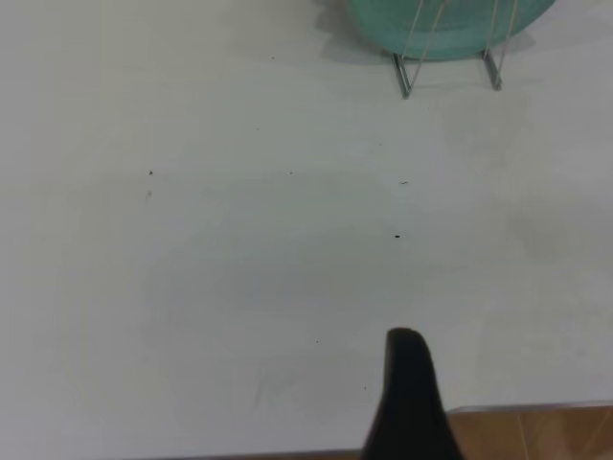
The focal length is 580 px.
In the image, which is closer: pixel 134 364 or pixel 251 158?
pixel 134 364

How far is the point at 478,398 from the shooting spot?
1.385 ft

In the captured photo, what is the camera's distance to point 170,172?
506 mm

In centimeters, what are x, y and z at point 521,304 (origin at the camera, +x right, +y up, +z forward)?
(16.0, -5.2, 45.3)

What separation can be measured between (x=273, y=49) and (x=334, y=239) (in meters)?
0.211

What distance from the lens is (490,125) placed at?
0.526 m

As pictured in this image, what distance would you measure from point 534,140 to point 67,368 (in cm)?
42.4

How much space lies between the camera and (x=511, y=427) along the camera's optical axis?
1.361 feet

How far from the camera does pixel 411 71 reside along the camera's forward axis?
1.819 feet

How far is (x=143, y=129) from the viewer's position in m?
0.526

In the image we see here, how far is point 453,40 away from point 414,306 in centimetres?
25.1

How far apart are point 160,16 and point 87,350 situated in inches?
13.25

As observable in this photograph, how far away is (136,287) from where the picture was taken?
46.0 centimetres

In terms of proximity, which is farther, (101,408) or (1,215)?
(1,215)

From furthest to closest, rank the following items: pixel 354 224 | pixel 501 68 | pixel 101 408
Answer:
pixel 501 68 → pixel 354 224 → pixel 101 408

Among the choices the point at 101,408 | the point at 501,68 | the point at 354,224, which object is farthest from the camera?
the point at 501,68

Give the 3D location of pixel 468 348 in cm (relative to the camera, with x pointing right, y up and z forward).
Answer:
(11.6, -8.3, 43.8)

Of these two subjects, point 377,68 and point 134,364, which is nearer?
point 134,364

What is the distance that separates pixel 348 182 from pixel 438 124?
102 mm

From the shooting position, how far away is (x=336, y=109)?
1.756 ft

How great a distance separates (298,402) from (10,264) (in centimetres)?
25.3

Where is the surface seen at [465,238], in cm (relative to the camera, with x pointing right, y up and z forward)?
(12.4, -0.1, 47.8)

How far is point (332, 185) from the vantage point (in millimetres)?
500
